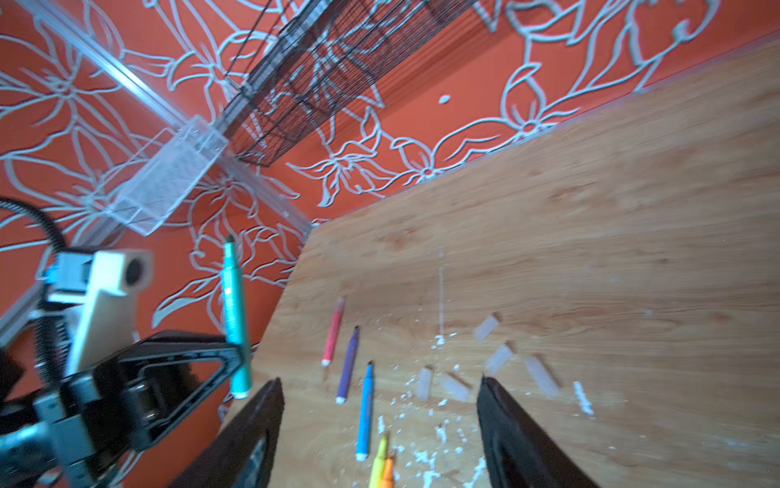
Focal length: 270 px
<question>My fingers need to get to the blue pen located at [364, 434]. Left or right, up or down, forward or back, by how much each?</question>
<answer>2.1cm to the left, 32.2cm down, 16.6cm forward</answer>
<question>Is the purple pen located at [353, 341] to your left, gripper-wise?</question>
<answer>Yes</answer>
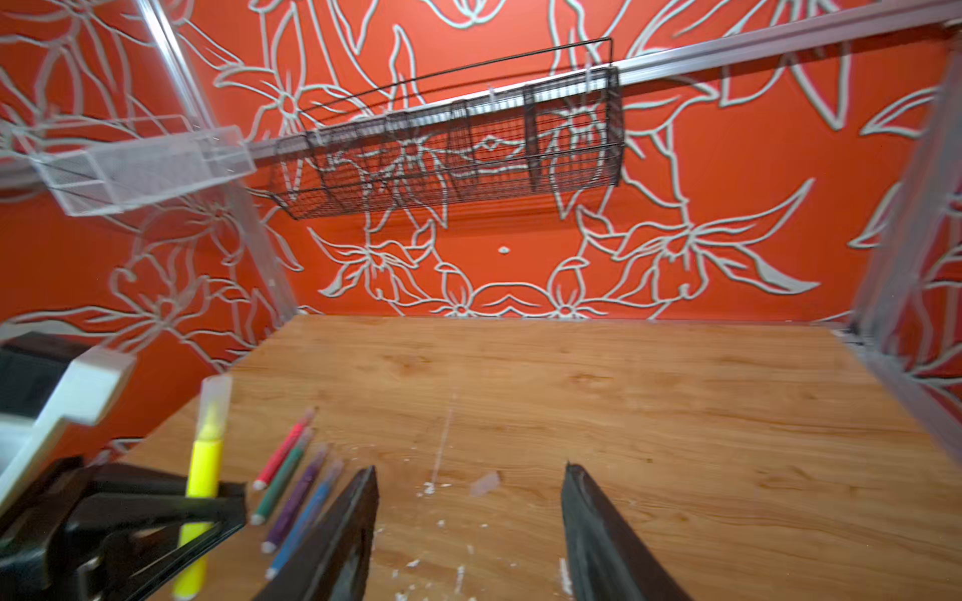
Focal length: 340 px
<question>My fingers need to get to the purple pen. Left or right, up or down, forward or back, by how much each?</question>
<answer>22.3cm to the left, 33.4cm down, 19.0cm forward</answer>
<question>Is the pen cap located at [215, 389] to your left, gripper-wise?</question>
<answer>Yes</answer>
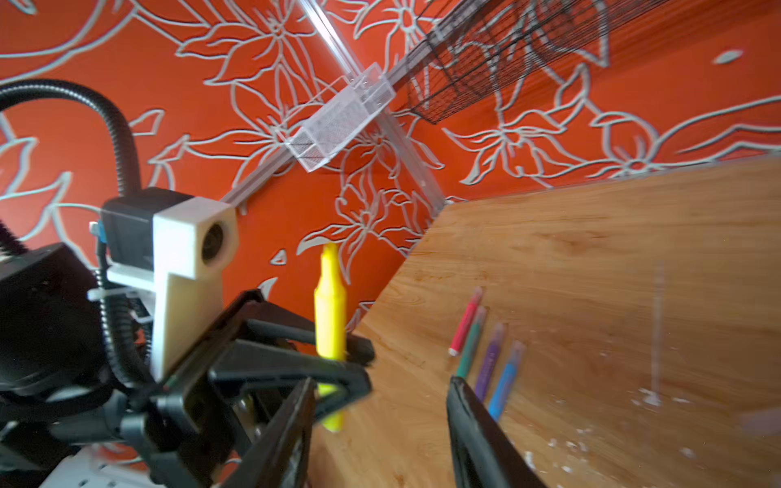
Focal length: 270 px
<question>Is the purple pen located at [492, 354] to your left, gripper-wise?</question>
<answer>No</answer>
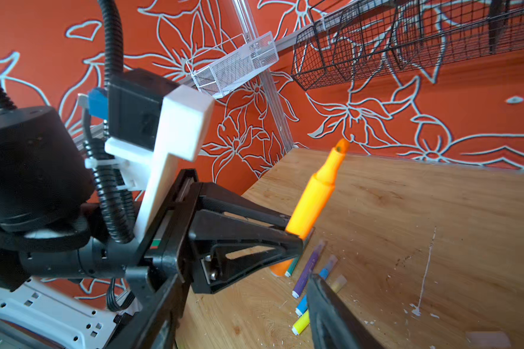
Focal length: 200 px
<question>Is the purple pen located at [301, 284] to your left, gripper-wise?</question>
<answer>No</answer>
